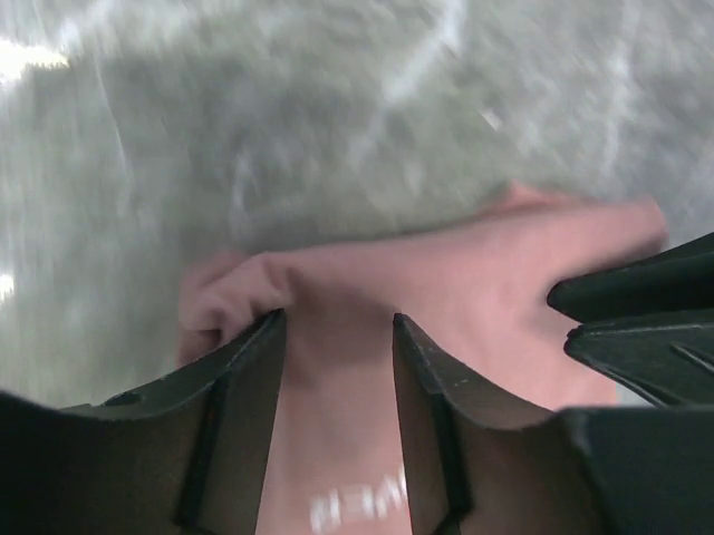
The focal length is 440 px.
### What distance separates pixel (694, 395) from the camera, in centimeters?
I'd estimate 16.1 cm.

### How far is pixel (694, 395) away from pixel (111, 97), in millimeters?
Close to 221 mm.

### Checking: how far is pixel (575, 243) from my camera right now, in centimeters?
Approximately 20.1 cm.

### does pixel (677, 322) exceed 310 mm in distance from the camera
no

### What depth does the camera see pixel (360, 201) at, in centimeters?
Depth: 17.1 cm.

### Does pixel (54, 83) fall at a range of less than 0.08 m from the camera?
no

